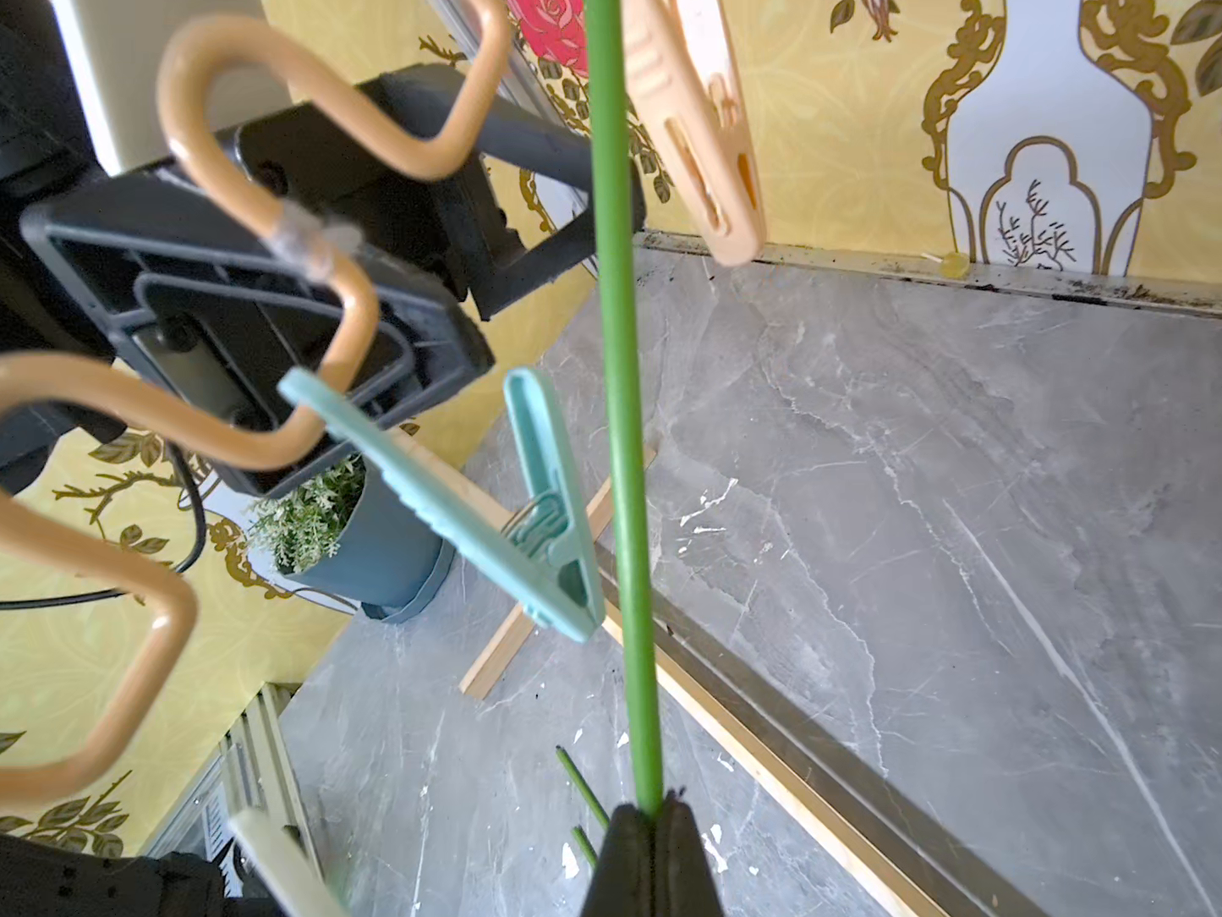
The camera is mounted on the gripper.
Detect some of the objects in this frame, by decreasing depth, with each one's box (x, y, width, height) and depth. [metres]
- potted plant: [248, 454, 206, 168], 0.542 m
- wooden stick: [459, 446, 196, 254], 0.519 m

